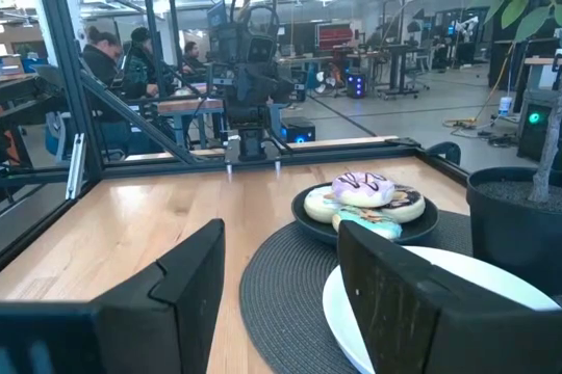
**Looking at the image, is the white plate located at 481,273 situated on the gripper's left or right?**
right

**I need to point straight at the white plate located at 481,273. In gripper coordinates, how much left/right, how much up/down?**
22.7 cm to the right, 14.8 cm down

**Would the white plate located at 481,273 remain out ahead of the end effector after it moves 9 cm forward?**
yes

